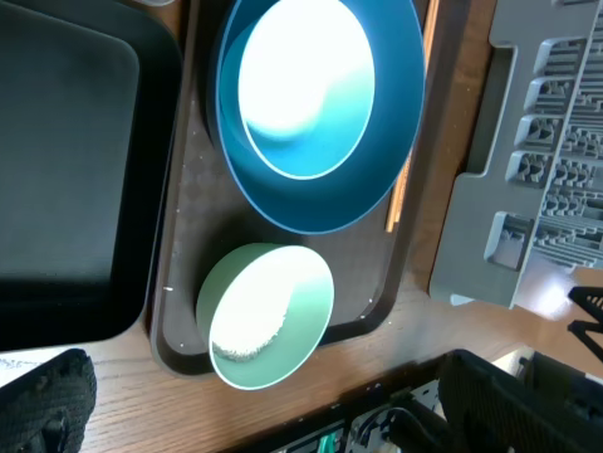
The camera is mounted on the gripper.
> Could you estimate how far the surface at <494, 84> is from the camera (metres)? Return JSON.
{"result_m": 0.50}
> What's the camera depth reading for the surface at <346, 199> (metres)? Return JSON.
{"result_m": 0.35}
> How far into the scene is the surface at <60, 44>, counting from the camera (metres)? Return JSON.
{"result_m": 0.22}
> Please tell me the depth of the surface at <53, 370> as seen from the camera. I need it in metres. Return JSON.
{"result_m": 0.08}
